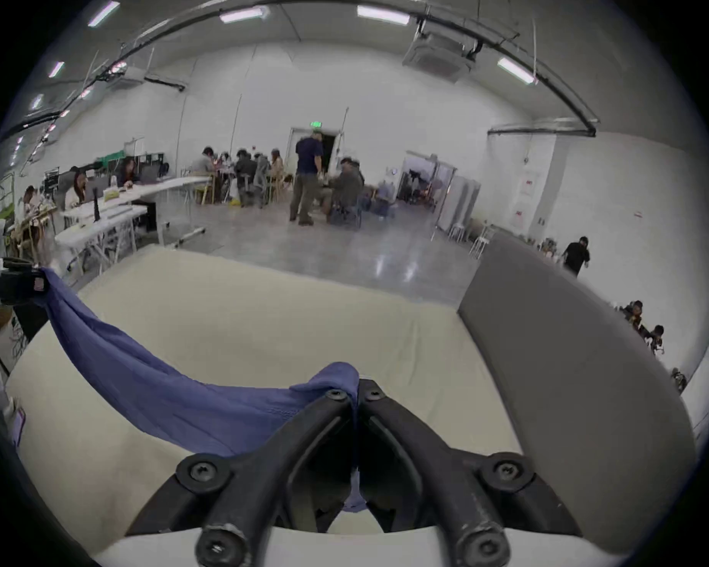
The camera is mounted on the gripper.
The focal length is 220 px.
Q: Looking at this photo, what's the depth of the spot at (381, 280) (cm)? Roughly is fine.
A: around 252 cm
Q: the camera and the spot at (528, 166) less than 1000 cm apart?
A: yes
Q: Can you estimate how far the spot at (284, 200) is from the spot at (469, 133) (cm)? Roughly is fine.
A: around 597 cm
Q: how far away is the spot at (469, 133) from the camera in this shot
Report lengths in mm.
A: around 5167 mm
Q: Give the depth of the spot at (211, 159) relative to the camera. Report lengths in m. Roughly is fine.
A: around 3.34 m
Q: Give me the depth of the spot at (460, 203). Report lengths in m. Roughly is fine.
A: around 5.43 m
